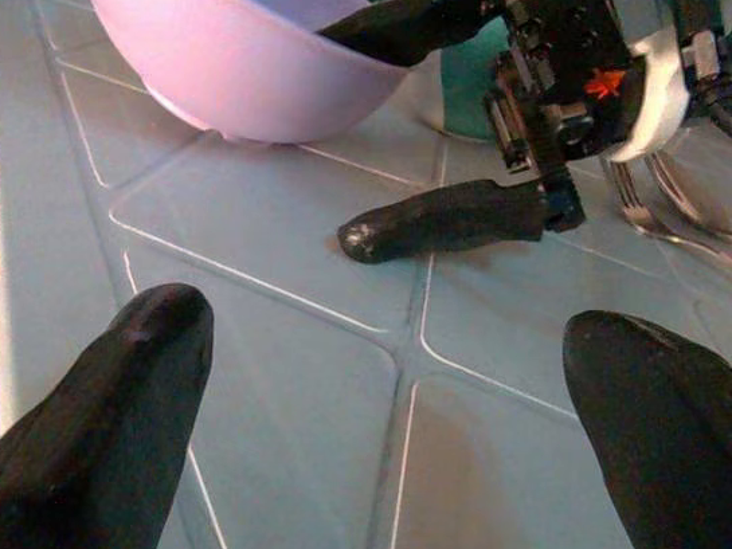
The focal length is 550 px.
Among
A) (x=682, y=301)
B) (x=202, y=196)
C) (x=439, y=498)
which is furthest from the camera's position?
(x=682, y=301)

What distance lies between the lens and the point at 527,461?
129mm

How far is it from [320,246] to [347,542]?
0.323 ft

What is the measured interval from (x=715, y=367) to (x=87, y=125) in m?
0.221

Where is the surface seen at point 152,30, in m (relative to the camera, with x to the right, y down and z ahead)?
(-0.069, -0.079, 0.177)

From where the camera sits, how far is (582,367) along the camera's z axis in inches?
3.75

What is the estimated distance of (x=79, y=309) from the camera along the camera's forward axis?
131 millimetres

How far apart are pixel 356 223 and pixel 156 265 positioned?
0.207 feet

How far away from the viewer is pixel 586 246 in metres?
0.236

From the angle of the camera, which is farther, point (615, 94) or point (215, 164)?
point (215, 164)

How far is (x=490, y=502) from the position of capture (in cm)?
11.7

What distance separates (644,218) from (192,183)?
207 mm

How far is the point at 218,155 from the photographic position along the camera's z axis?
214 mm

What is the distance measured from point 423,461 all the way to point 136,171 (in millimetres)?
139

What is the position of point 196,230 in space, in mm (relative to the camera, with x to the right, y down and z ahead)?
(-52, -14, 168)

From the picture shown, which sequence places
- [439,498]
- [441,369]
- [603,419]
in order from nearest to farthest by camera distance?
1. [603,419]
2. [439,498]
3. [441,369]

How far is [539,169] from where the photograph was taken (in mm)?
171

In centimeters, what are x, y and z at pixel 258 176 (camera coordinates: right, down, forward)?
(-4.0, -3.7, 20.6)

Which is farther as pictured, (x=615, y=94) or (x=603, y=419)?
(x=615, y=94)

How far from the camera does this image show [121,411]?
0.205ft

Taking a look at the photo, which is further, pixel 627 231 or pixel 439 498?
pixel 627 231

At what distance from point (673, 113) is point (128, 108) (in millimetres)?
206

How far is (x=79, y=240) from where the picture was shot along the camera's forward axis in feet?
0.499
